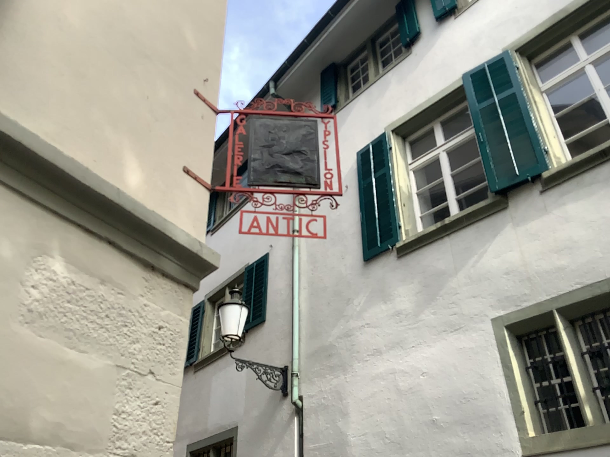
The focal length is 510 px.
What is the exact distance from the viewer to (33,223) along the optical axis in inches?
67.1

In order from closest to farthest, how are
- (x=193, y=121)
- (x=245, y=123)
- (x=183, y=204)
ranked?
(x=183, y=204) → (x=193, y=121) → (x=245, y=123)

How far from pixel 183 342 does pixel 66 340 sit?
22.2 inches

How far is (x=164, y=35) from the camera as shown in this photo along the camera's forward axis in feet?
8.96

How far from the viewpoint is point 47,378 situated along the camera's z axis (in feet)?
5.23

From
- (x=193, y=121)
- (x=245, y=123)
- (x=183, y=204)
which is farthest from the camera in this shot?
(x=245, y=123)

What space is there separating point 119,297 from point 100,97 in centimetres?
88

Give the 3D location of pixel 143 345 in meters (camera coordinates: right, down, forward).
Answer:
(-0.61, 0.45, 1.97)

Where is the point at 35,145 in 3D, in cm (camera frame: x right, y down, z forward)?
(-89, -28, 172)

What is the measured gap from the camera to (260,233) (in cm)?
256

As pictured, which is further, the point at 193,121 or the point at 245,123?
the point at 245,123

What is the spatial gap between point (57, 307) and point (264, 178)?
130 centimetres

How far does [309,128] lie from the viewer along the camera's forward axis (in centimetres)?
289

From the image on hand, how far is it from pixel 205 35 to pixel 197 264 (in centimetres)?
153

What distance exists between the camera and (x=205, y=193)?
262 centimetres

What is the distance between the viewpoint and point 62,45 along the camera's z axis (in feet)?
6.82

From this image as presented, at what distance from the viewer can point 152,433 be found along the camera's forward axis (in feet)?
6.18

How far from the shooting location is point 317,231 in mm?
2619

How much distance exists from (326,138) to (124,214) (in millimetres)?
1290

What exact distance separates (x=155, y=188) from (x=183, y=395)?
92 cm

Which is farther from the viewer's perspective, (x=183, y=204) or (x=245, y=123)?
(x=245, y=123)

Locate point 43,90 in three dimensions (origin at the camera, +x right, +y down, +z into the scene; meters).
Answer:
(-0.98, -0.53, 1.93)
